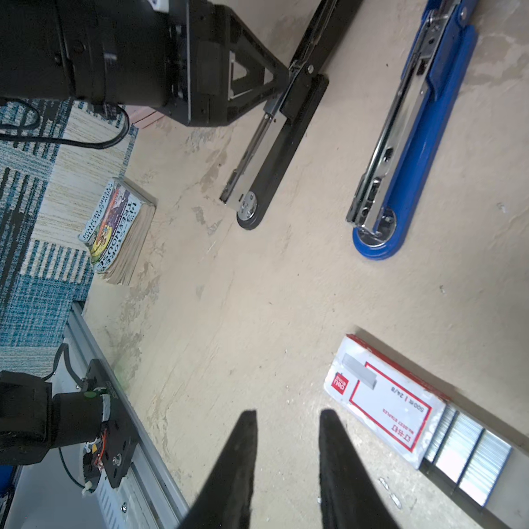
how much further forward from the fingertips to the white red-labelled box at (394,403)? 5.8 centimetres.
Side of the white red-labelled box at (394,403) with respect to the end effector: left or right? Right.
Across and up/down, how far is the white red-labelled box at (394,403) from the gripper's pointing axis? 6.4 centimetres right / 6.1 centimetres down.
